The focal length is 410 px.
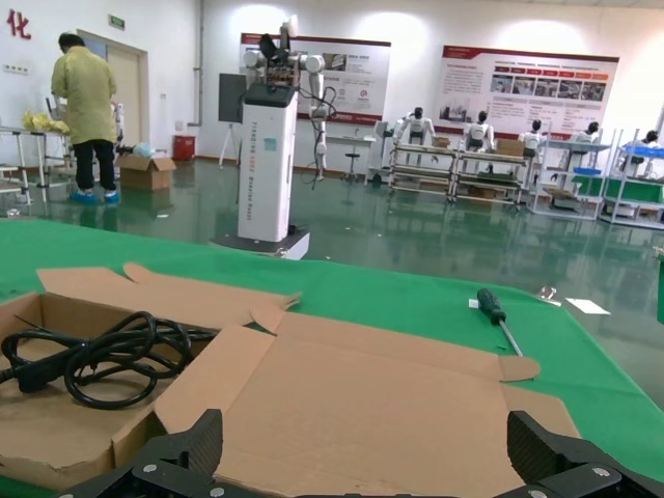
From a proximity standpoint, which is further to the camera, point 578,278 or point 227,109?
point 227,109

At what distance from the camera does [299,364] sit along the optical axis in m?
0.43

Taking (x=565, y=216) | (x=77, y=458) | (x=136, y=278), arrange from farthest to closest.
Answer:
(x=565, y=216), (x=136, y=278), (x=77, y=458)

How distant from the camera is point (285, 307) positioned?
0.60 meters

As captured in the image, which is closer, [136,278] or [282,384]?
[282,384]

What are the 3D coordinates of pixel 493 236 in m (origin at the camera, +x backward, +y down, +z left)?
(-4.392, -0.167, -1.721)

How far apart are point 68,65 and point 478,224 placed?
14.721ft

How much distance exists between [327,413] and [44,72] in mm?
5897

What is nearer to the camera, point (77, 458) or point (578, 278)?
point (77, 458)

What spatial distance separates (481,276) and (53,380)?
10.421 ft

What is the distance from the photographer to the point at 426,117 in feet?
20.66

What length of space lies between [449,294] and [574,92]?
664.5 centimetres

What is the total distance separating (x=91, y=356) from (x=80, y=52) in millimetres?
4328

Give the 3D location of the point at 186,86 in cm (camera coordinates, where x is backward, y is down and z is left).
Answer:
(-668.1, -272.7, 244.9)

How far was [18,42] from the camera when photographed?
4.41 meters

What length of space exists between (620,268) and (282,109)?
3.44 metres

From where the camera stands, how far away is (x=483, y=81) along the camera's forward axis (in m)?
6.09

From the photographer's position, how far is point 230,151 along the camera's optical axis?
6.87 metres

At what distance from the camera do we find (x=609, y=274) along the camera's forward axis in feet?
11.68

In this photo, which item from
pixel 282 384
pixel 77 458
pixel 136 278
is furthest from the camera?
pixel 136 278

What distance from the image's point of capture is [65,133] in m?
4.01

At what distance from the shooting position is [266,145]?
2439 millimetres

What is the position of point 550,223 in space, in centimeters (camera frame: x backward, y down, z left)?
(-521.3, -36.0, -278.8)
